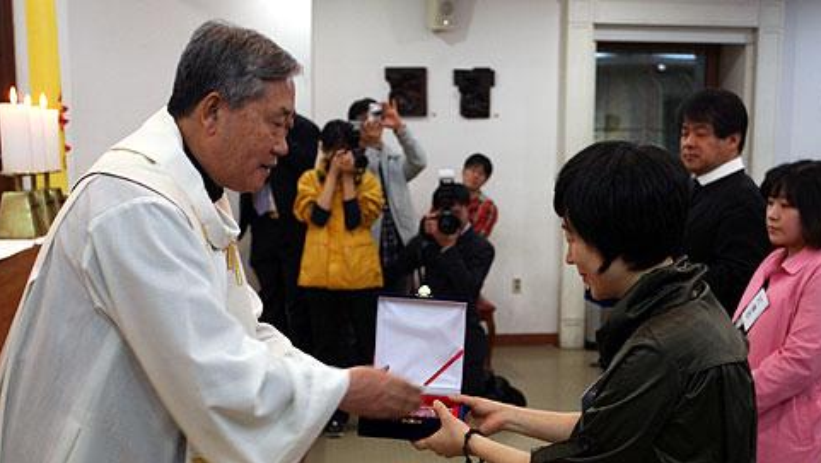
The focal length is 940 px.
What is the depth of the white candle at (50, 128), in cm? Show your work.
Endpoints: (45, 94), (55, 172)
True span ≈ 21.6 cm
Span in pixels = sqrt((55 - 45)^2 + (172 - 94)^2) = 79 px
Depth = focal length * true span / span in pixels = 940 * 21.6 / 79 = 257.0 cm
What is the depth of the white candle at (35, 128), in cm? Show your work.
Endpoints: (30, 94), (39, 172)
True span ≈ 21.1 cm
Span in pixels = sqrt((39 - 30)^2 + (172 - 94)^2) = 79 px
Depth = focal length * true span / span in pixels = 940 * 21.1 / 79 = 251.1 cm
